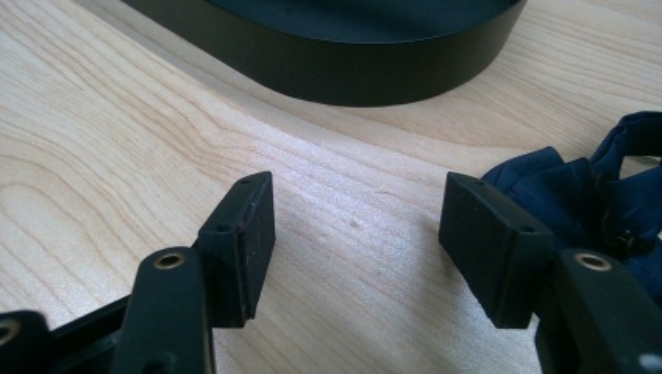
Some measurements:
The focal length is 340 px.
Find the distance between the spot at pixel (230, 306) and the camera. Answer in meters. Use a full sentence.
=> The spot at pixel (230, 306) has a depth from the camera of 0.07 metres.
distance camera the spot at pixel (308, 349)
Answer in meters. Use a full sentence.
=> From where the picture was taken, the spot at pixel (308, 349) is about 0.09 metres away.
farther from camera: the spot at pixel (208, 117) than the spot at pixel (230, 276)? Return a boolean.
=> true
Compute the depth of the spot at pixel (369, 136) in camera coordinates. Answer in meters. Use a full sentence.
=> The spot at pixel (369, 136) appears at a camera distance of 0.13 metres.
Taking depth into account, what's the distance between the spot at pixel (230, 306) and the spot at pixel (308, 349)? Answer in meters. Use a full sentence.
=> The spot at pixel (308, 349) lies at a distance from the spot at pixel (230, 306) of about 0.03 metres.
Distance of the spot at pixel (208, 117) relative to the spot at pixel (369, 136)? Answer in meters. Use a full sentence.
=> Measured point to point, the spot at pixel (369, 136) and the spot at pixel (208, 117) are 0.06 metres apart.
Could you check which is nearer to the camera, the spot at pixel (236, 262) or the spot at pixel (25, 254)? Use a full sentence.
=> Of the spot at pixel (236, 262) and the spot at pixel (25, 254), the camera is closer to the spot at pixel (236, 262).
What's the 3D distance the spot at pixel (25, 254) to the spot at pixel (230, 276)? Answer in meters. Use a full sentence.
=> From the spot at pixel (25, 254) to the spot at pixel (230, 276) it is 0.09 metres.
